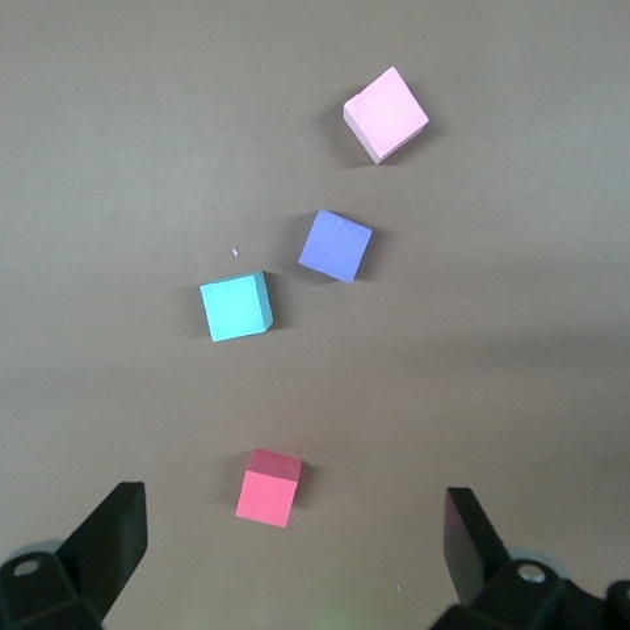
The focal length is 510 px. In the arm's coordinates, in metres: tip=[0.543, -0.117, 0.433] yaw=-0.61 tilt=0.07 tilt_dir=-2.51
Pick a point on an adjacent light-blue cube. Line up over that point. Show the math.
Adjacent light-blue cube: at (337, 242)
Spot straight below the gripper: (328, 315)
Gap right in the image ≈ 0.014 m
Gap up in the image ≈ 0.085 m
Image right, in the arm's axes = (cos(yaw), sin(yaw)) = (cos(-0.61), sin(-0.61)) = (0.820, -0.573)
Image up, in the arm's axes = (-sin(yaw), cos(yaw)) = (0.573, 0.820)
Move = gap right · image right + gap up · image up = 0.014 · (0.820, -0.573) + 0.085 · (0.573, 0.820) = (0.060, 0.062) m
Target = tip + move = (0.543, -0.117) + (0.060, 0.062) = (0.603, -0.055) m
Distance to move = √(0.060² + 0.062²) = 0.086 m
Lined up before the move (within 0.02 m)? 0.086 ≥ 0.02, so no
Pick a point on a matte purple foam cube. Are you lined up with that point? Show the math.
Matte purple foam cube: at (383, 114)
Spot straight below the gripper: (328, 315)
Gap right in the image ≈ 0.061 m
Gap up in the image ≈ 0.208 m
Image right, in the arm's axes = (cos(yaw), sin(yaw)) = (cos(-0.61), sin(-0.61)) = (0.820, -0.573)
Image up, in the arm's axes = (-sin(yaw), cos(yaw)) = (0.573, 0.820)
Move = gap right · image right + gap up · image up = 0.061 · (0.820, -0.573) + 0.208 · (0.573, 0.820) = (0.169, 0.136) m
Target = tip + move = (0.543, -0.117) + (0.169, 0.136) = (0.712, 0.019) m
Distance to move = √(0.169² + 0.136²) = 0.217 m
Lined up (within 0.02 m)? 0.217 ≥ 0.02, so no
